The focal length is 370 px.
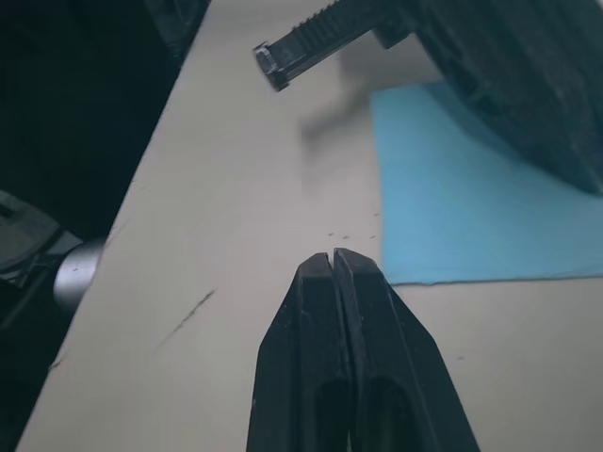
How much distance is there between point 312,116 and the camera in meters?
0.142

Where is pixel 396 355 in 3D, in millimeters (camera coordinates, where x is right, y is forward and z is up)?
(16, 61, -22)

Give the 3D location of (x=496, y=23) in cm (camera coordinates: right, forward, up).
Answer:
(4.5, 8.4, 4.6)

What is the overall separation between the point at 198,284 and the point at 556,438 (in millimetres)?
96

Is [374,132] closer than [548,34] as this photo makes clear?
No

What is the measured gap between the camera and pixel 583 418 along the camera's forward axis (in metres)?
0.073

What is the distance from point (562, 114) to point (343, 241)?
2.51 inches

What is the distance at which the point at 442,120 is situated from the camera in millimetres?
121

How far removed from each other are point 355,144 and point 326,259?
0.050 metres

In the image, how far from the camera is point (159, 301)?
115 millimetres

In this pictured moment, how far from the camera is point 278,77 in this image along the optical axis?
0.111 meters

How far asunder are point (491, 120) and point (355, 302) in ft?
0.244

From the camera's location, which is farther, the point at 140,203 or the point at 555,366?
the point at 140,203

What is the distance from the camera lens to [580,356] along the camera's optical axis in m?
0.079

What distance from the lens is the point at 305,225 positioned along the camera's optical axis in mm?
117

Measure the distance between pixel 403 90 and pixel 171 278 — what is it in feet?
0.342

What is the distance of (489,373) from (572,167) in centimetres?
5.7

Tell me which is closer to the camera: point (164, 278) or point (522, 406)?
point (522, 406)

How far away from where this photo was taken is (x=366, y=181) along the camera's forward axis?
0.390 ft

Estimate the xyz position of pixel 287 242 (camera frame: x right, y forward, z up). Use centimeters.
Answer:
(-0.4, 11.5, -0.6)

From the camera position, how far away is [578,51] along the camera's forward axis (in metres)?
0.084
